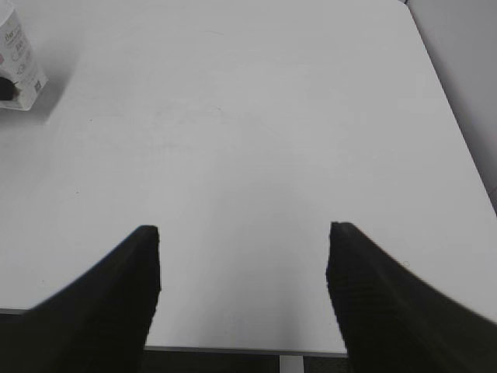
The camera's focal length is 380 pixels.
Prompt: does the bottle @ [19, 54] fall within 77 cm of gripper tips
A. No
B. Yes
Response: B. Yes

